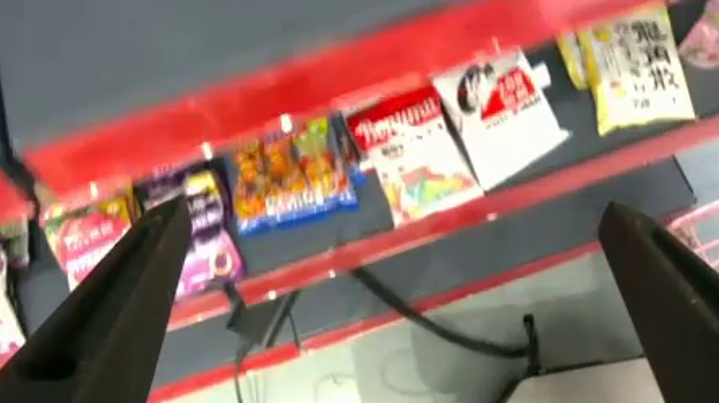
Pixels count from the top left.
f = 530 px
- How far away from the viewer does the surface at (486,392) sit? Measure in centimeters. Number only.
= 107.9
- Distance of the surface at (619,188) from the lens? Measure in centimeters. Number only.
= 106.3
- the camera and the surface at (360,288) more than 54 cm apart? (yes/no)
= yes
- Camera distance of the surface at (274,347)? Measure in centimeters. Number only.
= 102.7
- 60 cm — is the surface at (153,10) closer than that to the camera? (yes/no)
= yes
